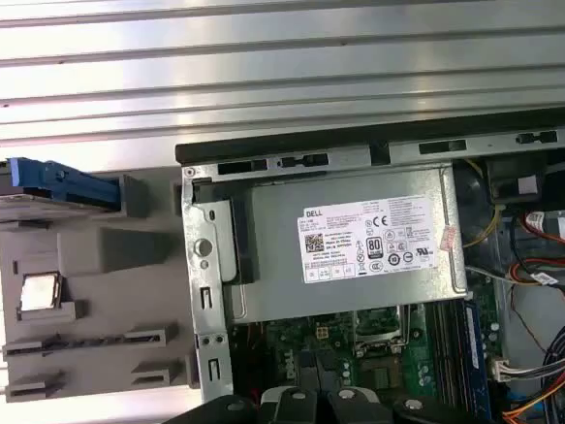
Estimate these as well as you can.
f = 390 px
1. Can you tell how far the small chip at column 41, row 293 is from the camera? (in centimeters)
~35.7 centimeters
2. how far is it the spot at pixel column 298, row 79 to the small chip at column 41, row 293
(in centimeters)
~31.9 centimeters
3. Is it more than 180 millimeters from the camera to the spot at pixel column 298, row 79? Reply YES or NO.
YES
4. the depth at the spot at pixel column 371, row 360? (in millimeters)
~350 millimeters
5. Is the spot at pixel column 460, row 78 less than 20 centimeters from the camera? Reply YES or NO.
NO
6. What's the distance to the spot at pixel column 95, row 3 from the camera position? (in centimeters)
~39.4 centimeters
